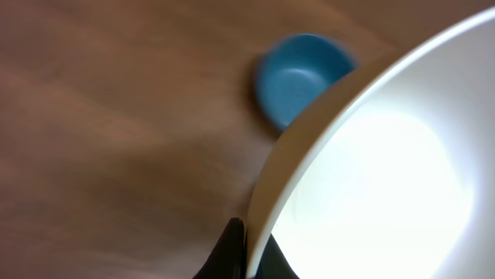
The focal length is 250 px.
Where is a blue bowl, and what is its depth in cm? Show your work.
Position in the image: (306, 63)
Edge pixels: (260, 105), (332, 42)
Apparent size = √((332 - 260)² + (105 - 42)²) = 96 px
True size ≈ 15.0 cm
Depth = focal length · true size / apparent size = 250 · 15.0 / 96 = 39.1 cm
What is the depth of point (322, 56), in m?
0.412
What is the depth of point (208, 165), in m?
0.370
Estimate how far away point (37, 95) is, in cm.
33.8
